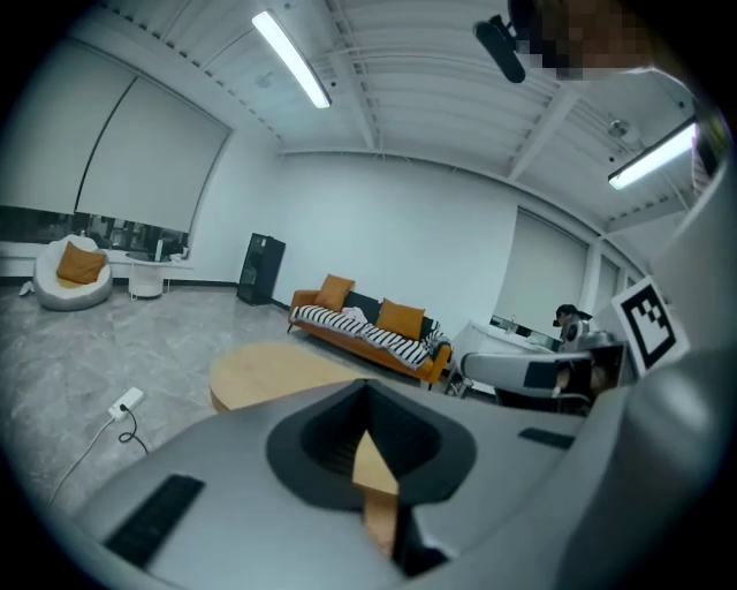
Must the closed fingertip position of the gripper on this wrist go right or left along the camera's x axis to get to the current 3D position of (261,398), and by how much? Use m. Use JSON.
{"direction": "left", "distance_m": 0.328}

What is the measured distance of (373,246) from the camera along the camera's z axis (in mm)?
2244

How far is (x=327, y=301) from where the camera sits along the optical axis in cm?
205.0

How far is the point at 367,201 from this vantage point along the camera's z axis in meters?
2.251

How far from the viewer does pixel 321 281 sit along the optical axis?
244.9 centimetres

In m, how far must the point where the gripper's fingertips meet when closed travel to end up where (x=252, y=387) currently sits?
0.584

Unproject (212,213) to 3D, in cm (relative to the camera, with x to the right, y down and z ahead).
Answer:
(-234.4, -124.9, 203.5)

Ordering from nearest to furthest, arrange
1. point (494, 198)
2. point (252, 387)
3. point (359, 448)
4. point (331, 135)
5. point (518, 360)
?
point (518, 360) < point (359, 448) < point (252, 387) < point (494, 198) < point (331, 135)

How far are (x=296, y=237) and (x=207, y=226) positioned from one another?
1.456 m

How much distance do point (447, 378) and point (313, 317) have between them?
5.887ft

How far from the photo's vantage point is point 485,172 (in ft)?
5.680

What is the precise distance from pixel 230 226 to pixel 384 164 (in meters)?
2.648

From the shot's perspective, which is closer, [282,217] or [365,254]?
[365,254]

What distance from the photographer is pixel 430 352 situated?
1600mm

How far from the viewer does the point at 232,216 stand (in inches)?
92.12

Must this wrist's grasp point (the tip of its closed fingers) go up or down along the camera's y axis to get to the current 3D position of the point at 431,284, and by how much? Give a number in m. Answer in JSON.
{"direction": "up", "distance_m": 0.181}

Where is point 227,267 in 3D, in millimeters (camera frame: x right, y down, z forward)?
(-2396, -464, 2576)

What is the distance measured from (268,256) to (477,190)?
3.059 m

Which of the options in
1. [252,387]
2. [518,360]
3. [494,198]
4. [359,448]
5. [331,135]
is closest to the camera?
[518,360]

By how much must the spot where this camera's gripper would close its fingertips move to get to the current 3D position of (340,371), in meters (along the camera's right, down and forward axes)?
(-0.117, 0.305, 0.650)

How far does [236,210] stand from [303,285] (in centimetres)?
178.3

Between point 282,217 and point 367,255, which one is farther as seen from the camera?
point 282,217

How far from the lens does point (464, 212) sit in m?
1.935

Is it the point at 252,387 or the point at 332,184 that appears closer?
the point at 252,387

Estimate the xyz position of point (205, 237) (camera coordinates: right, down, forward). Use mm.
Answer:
(-2456, -876, 2068)

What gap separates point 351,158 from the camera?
2.302 m

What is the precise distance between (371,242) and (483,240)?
145.0 cm
